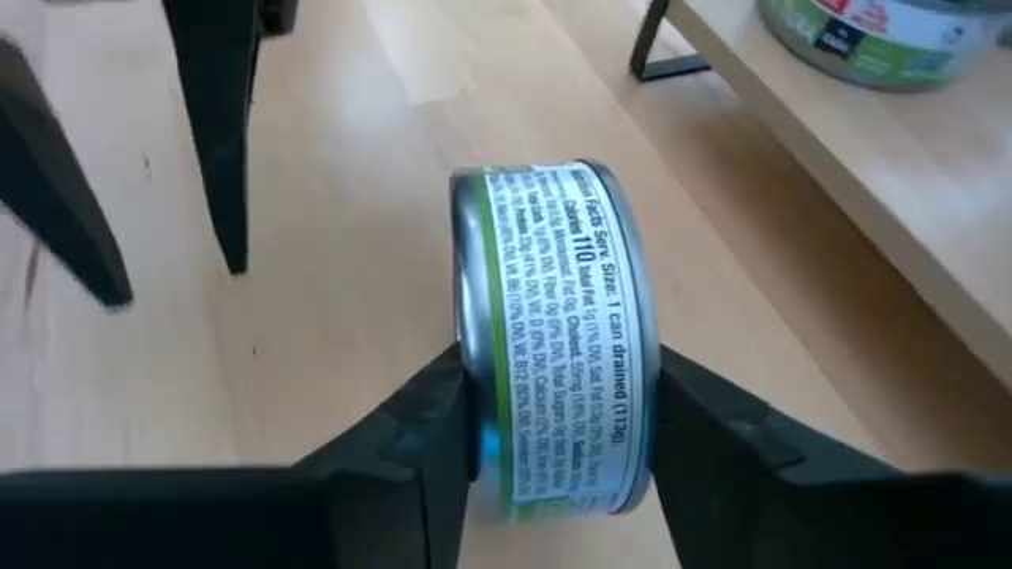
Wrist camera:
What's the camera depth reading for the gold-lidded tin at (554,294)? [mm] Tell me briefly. Somewhere near 90 millimeters.
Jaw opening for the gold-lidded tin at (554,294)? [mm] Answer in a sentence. That'd be about 34 millimeters.
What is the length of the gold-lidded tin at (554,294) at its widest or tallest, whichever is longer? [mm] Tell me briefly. Around 69 millimeters long.
